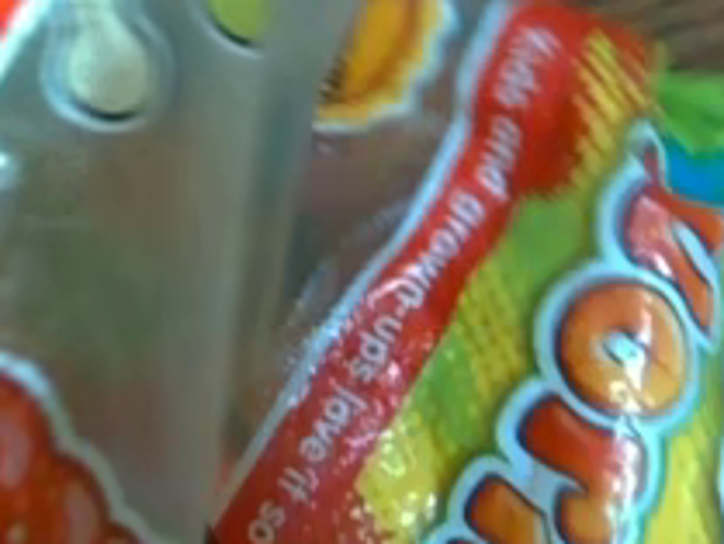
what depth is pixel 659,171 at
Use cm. 11.2 cm
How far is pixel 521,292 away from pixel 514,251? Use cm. 0.4 cm
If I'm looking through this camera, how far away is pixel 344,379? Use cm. 10.6 cm
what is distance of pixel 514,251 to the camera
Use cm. 11.0 cm
